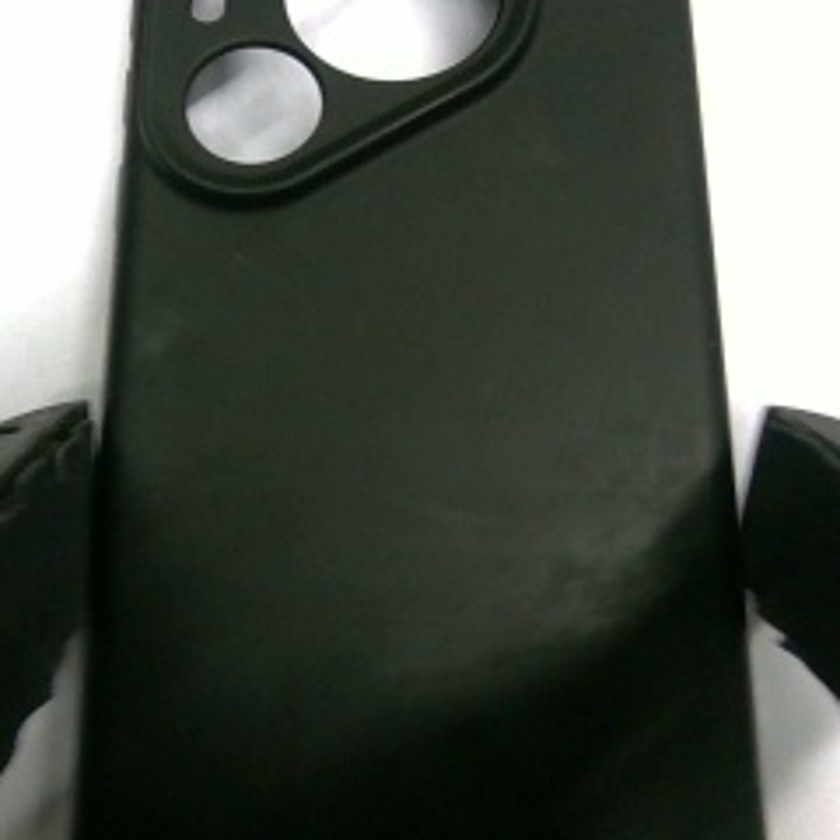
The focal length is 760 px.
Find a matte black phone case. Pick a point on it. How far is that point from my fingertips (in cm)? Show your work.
Where the fingertips would meet: at (414, 471), depth ≈ 11.4 cm
Matte black phone case: at (418, 652), depth ≈ 8.4 cm
Ahead = object depth − fingertip depth = 8.4 − 11.4 = -3.0 cm
Right of the fingertips ≈ -0.2 cm
Down from the fingertips ≈ 1.8 cm
Straight-line distance = √(ahead² + right² + down²) = √((-3.0)² + (-0.2)² + 1.8²) = 3.5 cm
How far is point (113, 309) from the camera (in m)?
0.10
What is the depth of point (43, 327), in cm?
10.6
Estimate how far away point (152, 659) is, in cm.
8.5
